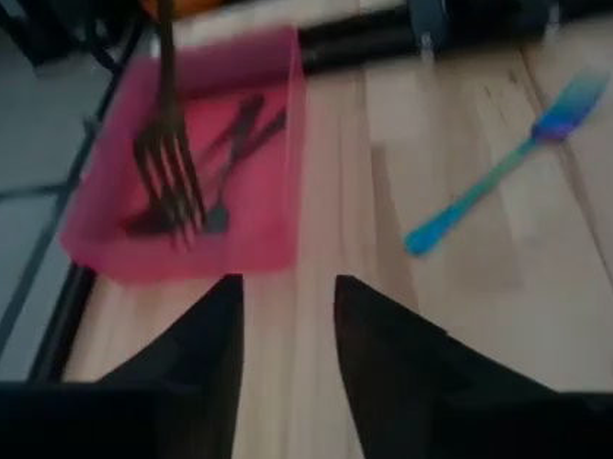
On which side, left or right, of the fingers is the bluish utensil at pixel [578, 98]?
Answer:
Right
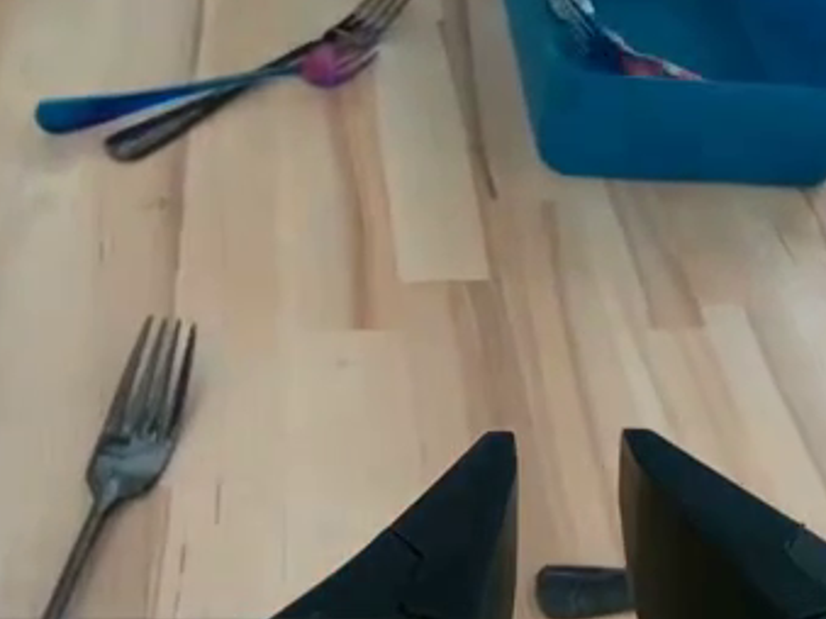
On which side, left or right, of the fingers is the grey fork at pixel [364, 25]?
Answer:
Left
